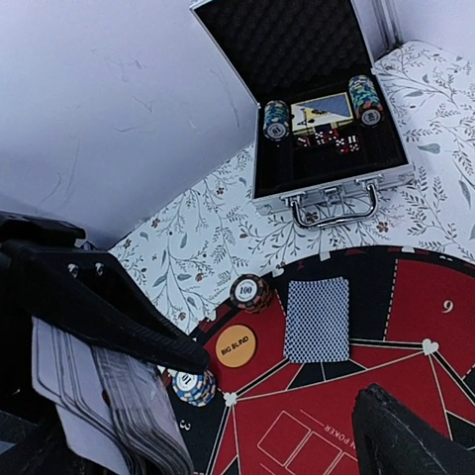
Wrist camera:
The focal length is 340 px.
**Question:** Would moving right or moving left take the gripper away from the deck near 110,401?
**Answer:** right

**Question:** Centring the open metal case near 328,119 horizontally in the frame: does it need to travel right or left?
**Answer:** left

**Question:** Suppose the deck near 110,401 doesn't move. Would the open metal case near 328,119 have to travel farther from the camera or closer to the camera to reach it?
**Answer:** closer

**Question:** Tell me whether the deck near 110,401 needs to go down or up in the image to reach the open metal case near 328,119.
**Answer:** up

